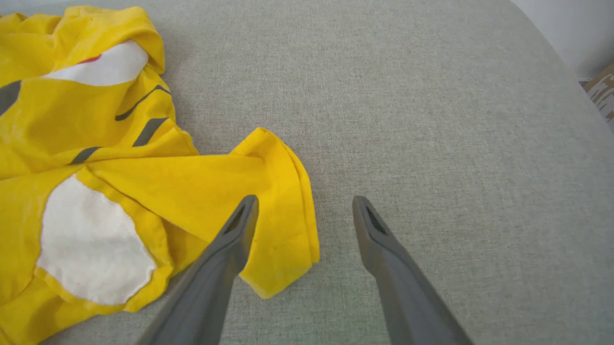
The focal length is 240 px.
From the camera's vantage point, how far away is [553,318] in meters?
0.128

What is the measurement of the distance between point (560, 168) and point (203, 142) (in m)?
0.262

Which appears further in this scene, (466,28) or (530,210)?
(466,28)

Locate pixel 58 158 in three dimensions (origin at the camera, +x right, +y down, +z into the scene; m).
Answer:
(-0.128, -0.007, 0.118)

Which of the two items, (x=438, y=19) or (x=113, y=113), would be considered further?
(x=438, y=19)

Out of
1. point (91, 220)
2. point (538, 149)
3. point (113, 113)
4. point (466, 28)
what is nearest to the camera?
point (91, 220)

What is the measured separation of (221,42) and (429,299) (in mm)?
248

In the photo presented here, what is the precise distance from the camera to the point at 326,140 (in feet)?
0.557

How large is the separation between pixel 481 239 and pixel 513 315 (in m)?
0.043

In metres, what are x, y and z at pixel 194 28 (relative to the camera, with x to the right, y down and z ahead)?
(-0.110, -0.142, 0.232)

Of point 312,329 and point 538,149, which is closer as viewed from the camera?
point 312,329

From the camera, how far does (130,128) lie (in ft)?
0.473

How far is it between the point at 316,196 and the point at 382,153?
5.6cm

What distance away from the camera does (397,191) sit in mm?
155

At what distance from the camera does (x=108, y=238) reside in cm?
11.3

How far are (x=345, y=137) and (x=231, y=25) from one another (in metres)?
0.171

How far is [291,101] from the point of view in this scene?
0.185 m

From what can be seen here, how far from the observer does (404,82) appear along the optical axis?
0.647 feet

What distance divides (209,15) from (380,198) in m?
0.252

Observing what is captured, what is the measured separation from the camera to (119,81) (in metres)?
0.146

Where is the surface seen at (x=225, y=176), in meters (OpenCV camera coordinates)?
(-0.043, 0.003, 0.129)

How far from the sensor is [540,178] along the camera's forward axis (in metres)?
0.162

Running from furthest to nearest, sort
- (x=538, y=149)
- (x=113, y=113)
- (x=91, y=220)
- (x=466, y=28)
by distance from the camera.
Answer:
(x=466, y=28)
(x=538, y=149)
(x=113, y=113)
(x=91, y=220)
